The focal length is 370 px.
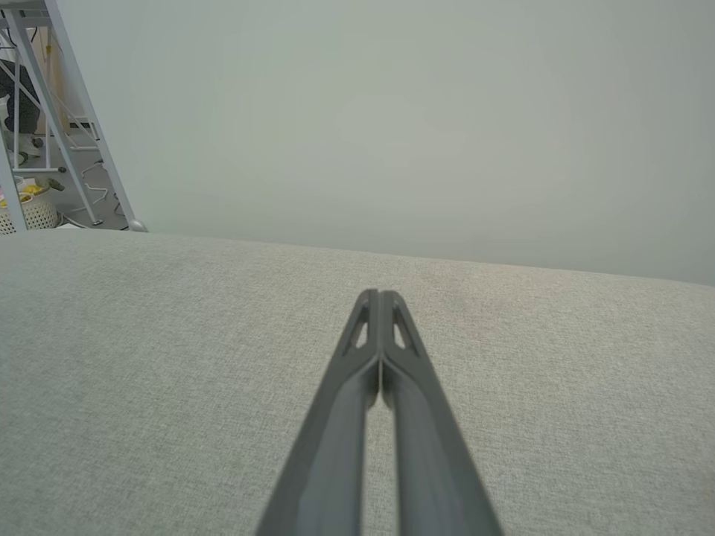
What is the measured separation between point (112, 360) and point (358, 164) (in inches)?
15.29

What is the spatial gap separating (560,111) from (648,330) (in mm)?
268

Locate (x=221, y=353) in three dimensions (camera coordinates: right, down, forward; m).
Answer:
(-0.109, 0.069, 0.296)

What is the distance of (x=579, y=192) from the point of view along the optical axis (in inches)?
18.29

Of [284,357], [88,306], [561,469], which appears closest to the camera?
[561,469]

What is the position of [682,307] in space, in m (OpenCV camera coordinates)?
(0.311, 0.038, 0.334)

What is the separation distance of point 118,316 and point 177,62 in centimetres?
40.1

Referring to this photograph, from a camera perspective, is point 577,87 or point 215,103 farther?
point 215,103

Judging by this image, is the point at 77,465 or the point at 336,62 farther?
the point at 336,62

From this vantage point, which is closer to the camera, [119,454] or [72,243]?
[119,454]

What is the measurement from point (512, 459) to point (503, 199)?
369mm

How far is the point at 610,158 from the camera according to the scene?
43.3 centimetres

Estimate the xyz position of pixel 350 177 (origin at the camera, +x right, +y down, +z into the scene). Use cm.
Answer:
(-1.1, -13.6, 55.2)

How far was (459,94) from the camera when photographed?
17.71 inches

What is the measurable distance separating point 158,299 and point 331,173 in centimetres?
30.5

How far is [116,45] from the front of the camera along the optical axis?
1.782 ft

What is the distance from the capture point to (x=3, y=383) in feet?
0.916

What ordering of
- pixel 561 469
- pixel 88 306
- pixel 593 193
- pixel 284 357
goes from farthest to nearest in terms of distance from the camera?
pixel 593 193 > pixel 88 306 > pixel 284 357 > pixel 561 469

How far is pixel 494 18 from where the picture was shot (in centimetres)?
39.9

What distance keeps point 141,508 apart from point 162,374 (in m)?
0.101

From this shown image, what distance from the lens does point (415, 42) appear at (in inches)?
17.23

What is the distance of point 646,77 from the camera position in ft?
1.244

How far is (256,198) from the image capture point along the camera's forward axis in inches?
24.57
